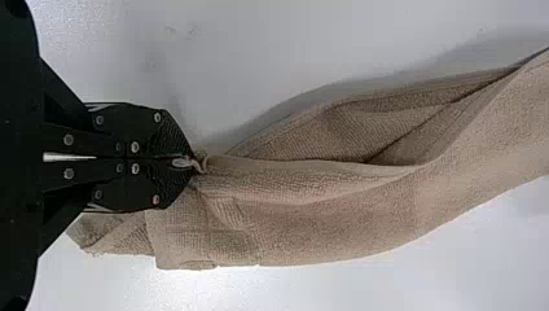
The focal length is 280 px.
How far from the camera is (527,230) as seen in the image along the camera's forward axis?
29.8 cm

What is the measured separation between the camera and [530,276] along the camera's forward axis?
326mm

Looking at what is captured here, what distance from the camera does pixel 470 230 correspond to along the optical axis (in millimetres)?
289

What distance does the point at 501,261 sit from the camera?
309mm

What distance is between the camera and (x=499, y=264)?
31.1 centimetres

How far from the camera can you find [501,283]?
12.78 inches

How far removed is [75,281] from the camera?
9.48 inches

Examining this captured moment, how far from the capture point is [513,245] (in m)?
0.302

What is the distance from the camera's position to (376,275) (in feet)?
0.951
